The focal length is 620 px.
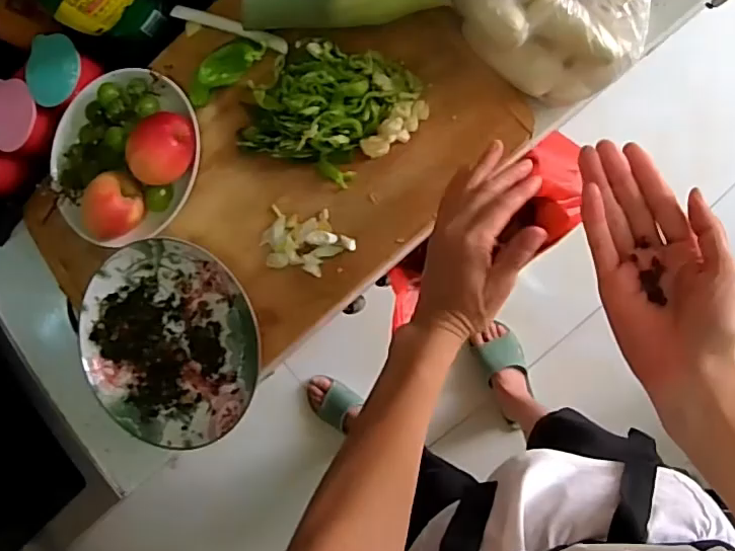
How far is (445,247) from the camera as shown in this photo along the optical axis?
48.3 centimetres

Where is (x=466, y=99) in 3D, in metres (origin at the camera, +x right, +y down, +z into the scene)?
(0.090, -0.164, 0.560)

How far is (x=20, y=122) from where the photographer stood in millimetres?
589

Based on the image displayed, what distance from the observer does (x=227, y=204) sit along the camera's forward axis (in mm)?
593

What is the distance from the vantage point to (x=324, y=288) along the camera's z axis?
591 millimetres

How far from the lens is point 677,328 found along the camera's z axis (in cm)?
32.4

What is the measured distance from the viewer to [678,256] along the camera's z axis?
349 mm

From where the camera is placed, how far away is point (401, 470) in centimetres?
42.6

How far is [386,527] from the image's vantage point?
404 millimetres

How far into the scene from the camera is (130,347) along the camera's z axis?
594mm
